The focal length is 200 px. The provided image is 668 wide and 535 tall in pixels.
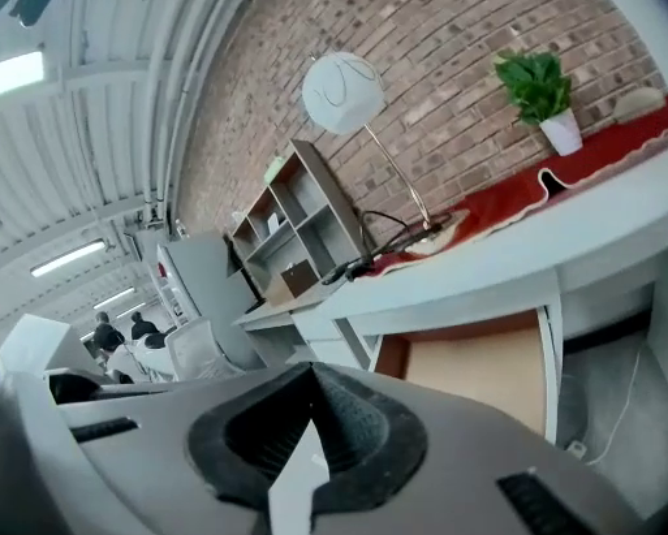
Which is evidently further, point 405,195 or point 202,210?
point 202,210

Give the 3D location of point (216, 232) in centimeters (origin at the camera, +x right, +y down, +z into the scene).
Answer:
(-103.7, -31.5, 154.4)

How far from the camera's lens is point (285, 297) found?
2.499ft

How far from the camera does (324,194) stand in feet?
2.509

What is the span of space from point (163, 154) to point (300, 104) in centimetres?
167.3

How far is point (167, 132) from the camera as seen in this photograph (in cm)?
119.0

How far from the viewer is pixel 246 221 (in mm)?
1213

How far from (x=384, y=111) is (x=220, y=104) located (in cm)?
123.8

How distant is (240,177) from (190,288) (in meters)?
0.918

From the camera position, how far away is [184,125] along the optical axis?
1299mm

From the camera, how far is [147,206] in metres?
1.855

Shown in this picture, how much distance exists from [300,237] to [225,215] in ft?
3.373

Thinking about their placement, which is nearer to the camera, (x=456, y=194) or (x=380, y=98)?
(x=380, y=98)

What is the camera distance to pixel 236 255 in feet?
4.401

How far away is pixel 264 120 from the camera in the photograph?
91.3 cm

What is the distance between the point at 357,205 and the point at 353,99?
2.109 feet

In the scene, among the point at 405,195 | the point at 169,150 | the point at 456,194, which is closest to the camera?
the point at 456,194

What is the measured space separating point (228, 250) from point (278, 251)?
37.8 cm

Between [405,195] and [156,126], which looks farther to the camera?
[156,126]

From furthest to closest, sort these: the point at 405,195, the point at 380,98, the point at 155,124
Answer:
the point at 155,124
the point at 405,195
the point at 380,98

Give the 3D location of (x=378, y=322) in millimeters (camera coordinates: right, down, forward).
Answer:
(77, 94, 331)

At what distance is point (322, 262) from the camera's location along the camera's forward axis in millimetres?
982

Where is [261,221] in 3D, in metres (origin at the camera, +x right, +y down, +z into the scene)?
(-0.457, -0.290, 1.164)
